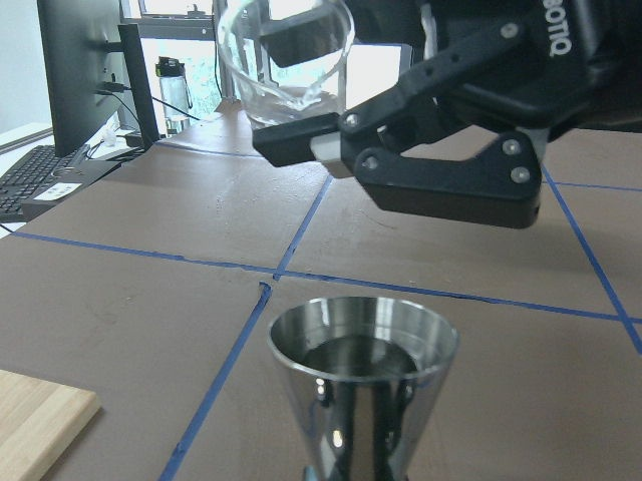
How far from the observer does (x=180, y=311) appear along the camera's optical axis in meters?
0.516

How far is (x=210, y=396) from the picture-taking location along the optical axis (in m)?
0.412

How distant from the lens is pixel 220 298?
1.767ft

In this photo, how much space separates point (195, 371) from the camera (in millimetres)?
438

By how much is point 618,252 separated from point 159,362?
0.602m

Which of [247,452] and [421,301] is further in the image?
[421,301]

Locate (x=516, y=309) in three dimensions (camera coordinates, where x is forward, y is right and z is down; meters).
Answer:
(0.525, 0.219, 0.074)

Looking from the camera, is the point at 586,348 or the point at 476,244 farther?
the point at 476,244

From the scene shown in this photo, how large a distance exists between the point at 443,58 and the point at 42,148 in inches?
52.41

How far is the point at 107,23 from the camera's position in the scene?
998 millimetres

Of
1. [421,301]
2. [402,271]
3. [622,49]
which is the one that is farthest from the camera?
[402,271]

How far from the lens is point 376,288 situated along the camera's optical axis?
557mm

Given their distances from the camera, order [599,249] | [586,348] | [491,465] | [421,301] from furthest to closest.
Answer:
1. [599,249]
2. [421,301]
3. [586,348]
4. [491,465]

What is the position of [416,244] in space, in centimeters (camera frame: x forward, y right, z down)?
(65.2, 13.3, 0.1)

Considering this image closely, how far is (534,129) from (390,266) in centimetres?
44.3

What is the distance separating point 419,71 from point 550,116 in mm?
50

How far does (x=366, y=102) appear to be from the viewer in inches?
7.44

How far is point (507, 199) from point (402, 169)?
0.126ft

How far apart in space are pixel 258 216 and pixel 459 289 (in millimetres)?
322

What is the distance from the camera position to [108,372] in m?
0.436

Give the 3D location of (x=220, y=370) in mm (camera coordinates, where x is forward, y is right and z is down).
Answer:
(440, -96, 120)

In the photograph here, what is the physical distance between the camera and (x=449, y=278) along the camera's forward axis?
0.578 metres

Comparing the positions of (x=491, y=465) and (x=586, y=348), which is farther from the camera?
(x=586, y=348)
